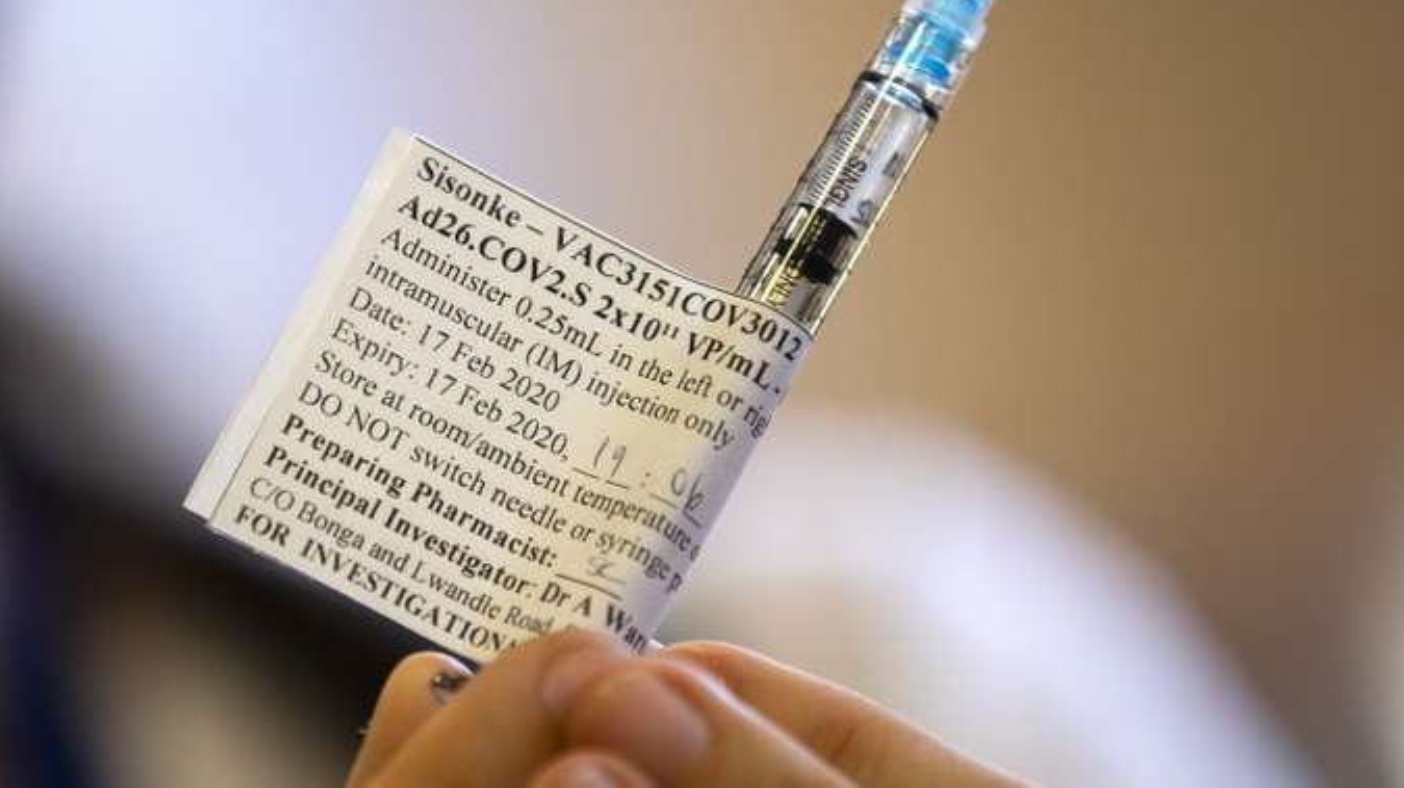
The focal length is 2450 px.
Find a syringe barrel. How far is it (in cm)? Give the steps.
Position in the image: (839, 198)
Opposite edges: (778, 308), (897, 25)
Size in the image = √((897 - 778)² + (308 - 25)²) = 307 px
True size ≈ 2.5 cm
Distance = focal length · true size / size in the image = 2450 · 2.5 / 307 = 20.0 cm
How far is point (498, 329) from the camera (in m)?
0.195
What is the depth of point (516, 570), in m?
0.191
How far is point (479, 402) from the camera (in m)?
0.193
